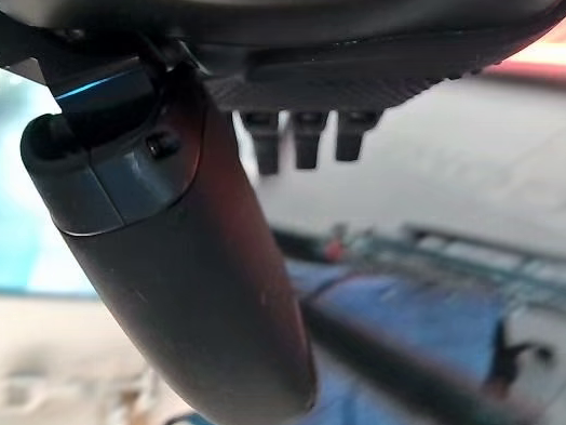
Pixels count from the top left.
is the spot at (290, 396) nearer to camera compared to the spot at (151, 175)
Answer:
no
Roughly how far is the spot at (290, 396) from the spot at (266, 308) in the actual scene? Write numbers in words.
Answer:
four centimetres
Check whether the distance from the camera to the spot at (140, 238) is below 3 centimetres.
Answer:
no
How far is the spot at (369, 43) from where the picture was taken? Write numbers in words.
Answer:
six centimetres
